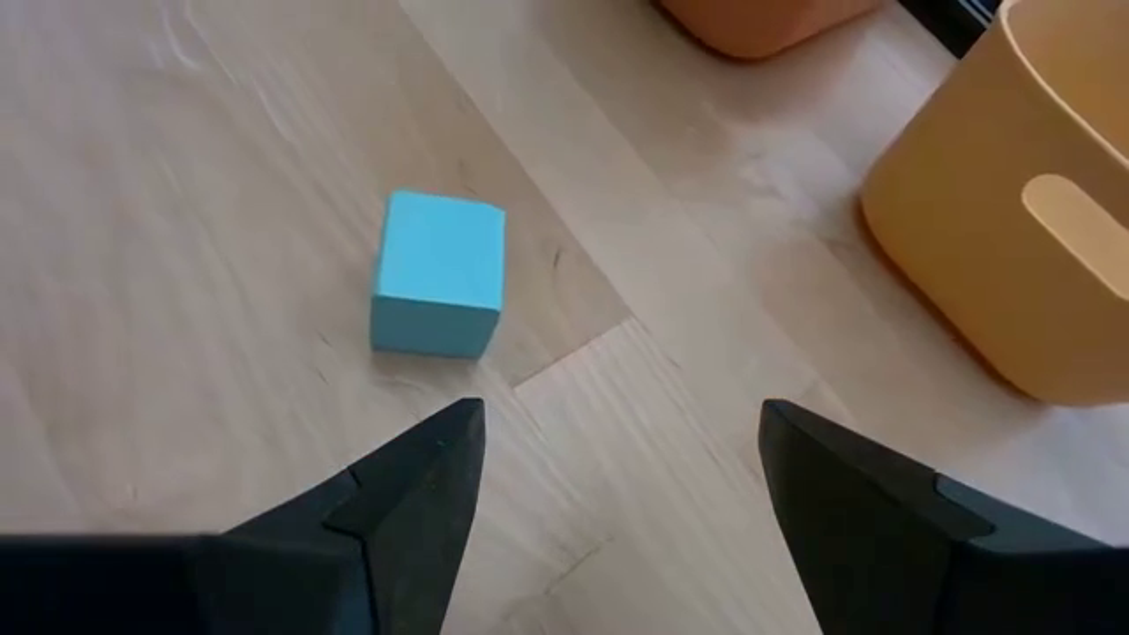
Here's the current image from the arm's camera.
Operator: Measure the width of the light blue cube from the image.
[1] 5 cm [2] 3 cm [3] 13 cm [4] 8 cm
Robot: 2
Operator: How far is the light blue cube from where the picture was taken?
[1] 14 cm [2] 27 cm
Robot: 1
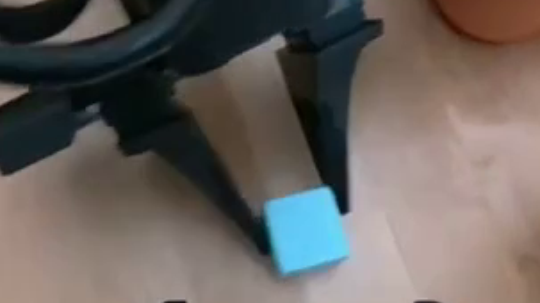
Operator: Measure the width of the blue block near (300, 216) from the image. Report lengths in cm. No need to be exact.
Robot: 3 cm.
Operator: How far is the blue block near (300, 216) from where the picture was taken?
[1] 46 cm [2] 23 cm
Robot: 2
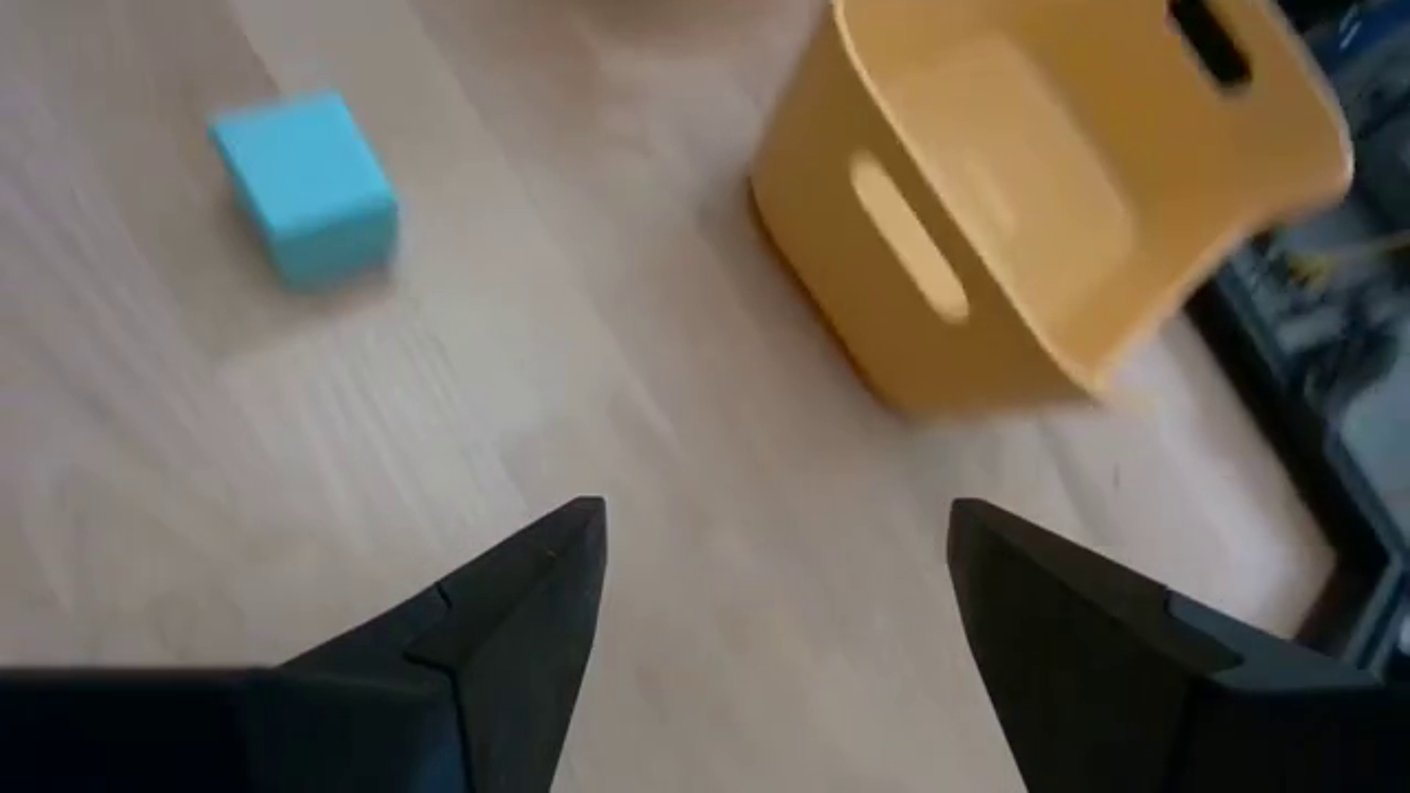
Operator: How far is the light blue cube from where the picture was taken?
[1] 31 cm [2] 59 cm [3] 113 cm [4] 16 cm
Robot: 4
